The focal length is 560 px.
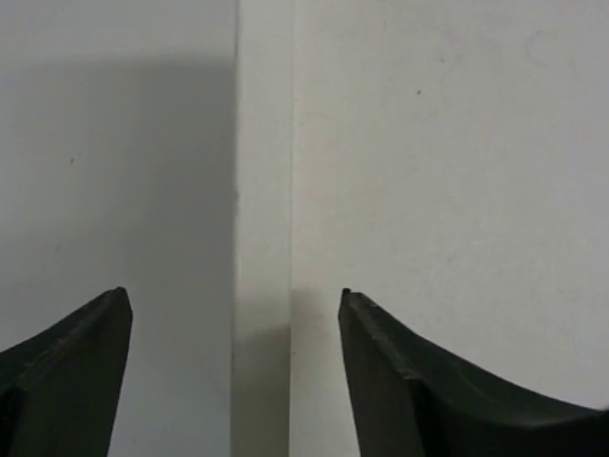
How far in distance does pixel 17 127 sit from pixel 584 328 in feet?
1.259

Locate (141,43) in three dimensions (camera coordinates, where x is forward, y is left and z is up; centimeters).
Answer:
(40.6, 12.2, 13.8)

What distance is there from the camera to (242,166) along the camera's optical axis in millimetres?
139

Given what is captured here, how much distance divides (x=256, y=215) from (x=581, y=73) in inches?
4.64

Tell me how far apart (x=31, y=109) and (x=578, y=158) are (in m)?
0.365

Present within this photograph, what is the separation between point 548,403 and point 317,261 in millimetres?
99

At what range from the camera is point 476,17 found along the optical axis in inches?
7.07

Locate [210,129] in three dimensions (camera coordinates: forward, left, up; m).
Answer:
(0.409, 0.070, 0.073)

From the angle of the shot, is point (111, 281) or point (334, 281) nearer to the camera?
point (334, 281)

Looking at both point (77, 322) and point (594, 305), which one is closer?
point (77, 322)

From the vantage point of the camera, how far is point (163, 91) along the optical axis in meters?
0.406

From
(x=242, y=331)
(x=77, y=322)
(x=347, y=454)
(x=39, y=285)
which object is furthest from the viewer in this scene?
(x=39, y=285)

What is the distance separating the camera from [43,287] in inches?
15.42

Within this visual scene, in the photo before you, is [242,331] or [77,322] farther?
[242,331]

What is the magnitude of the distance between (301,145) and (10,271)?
1.023 feet

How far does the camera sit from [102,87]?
402 mm

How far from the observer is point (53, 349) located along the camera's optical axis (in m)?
0.096

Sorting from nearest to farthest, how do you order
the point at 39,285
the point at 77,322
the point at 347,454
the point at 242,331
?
1. the point at 77,322
2. the point at 242,331
3. the point at 347,454
4. the point at 39,285

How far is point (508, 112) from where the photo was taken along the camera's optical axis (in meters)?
0.180

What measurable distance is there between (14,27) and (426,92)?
354 mm

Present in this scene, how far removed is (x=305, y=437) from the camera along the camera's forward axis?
169mm

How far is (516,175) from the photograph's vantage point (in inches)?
7.06

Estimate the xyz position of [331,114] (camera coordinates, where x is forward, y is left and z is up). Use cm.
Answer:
(17.3, -0.8, 3.5)
